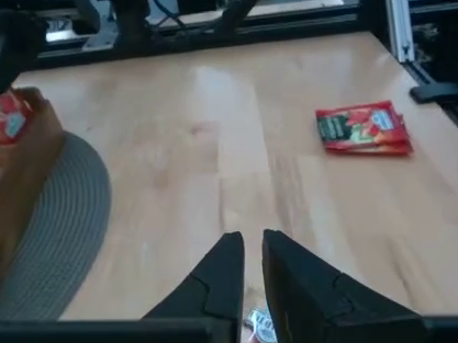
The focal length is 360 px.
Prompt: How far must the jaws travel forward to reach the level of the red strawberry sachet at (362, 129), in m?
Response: That'd be 0.234 m.

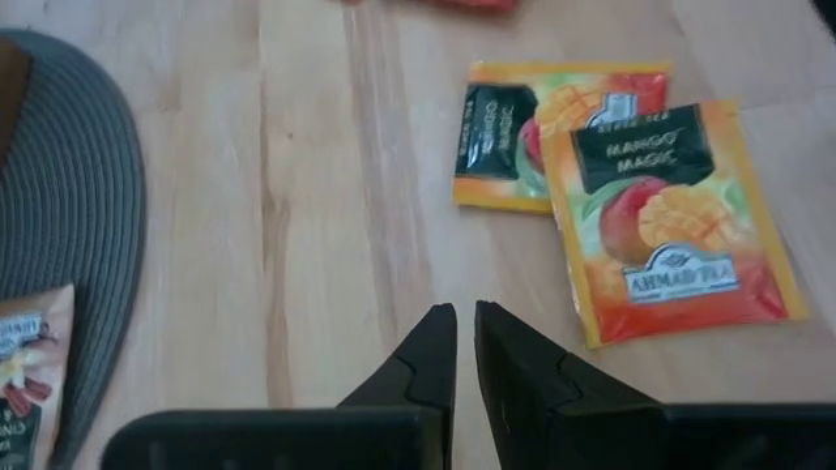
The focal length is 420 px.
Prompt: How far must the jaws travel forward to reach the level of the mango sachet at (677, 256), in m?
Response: That'd be 0.029 m.

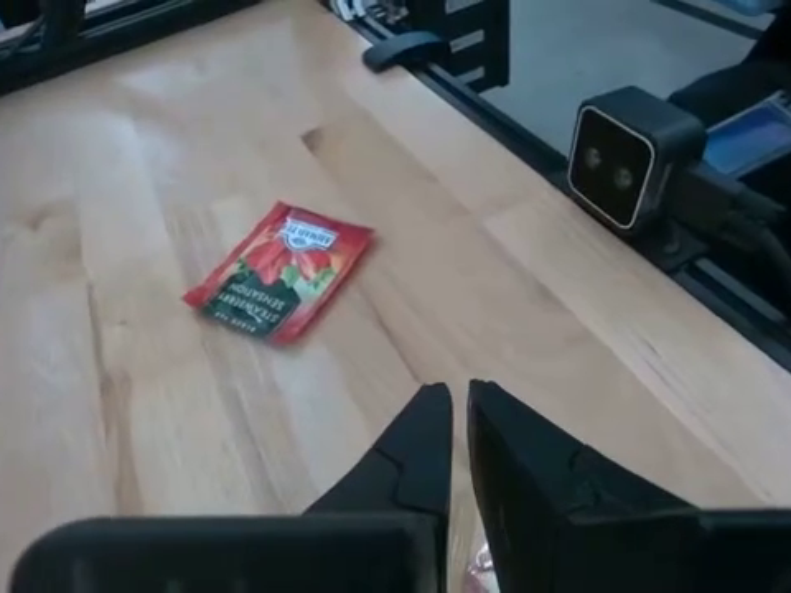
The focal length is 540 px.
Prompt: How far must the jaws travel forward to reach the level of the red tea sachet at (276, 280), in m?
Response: That'd be 0.143 m.

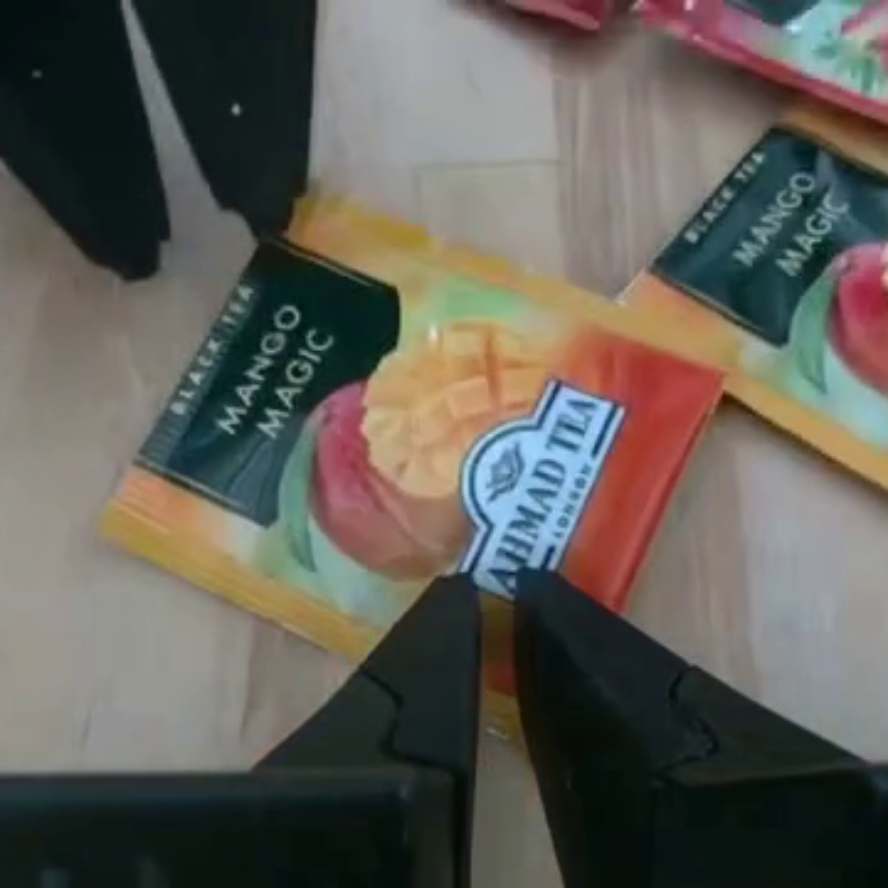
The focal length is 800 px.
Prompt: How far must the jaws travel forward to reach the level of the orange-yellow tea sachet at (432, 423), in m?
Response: That'd be 0.011 m.

